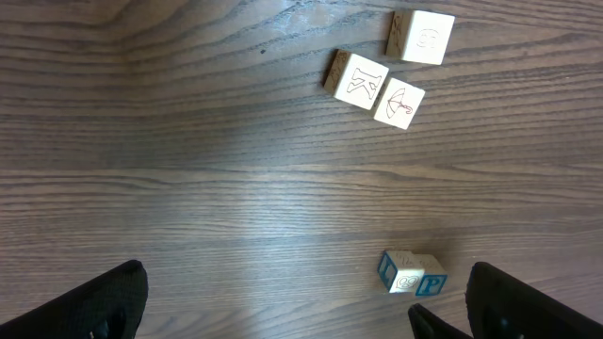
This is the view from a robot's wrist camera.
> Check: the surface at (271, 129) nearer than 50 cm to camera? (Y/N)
Y
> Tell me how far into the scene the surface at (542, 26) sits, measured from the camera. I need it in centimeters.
24.2 cm
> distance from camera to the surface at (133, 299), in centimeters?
8.7 cm
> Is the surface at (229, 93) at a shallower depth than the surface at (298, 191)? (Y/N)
Y
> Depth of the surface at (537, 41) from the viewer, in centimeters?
24.7 cm
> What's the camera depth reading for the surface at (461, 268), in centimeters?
35.5 cm
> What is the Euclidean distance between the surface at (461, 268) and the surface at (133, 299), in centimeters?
36.4 cm
